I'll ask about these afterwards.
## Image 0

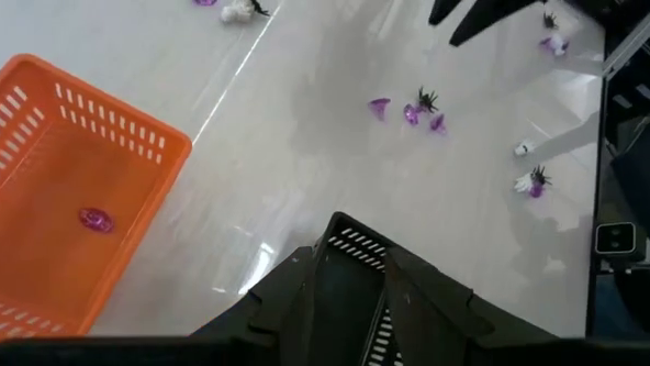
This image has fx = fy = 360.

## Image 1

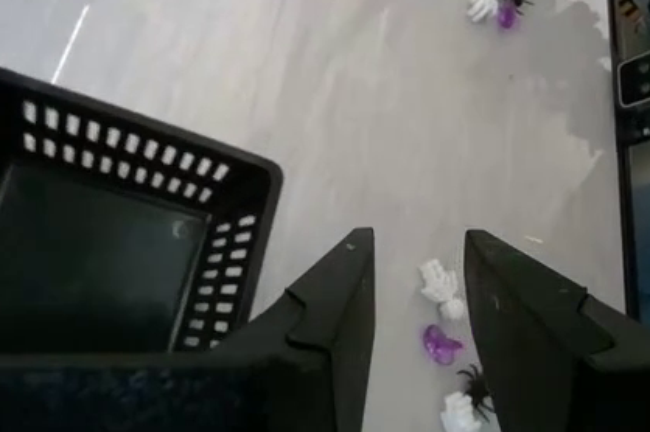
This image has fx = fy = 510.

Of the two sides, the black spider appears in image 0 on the right.
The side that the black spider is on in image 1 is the right.
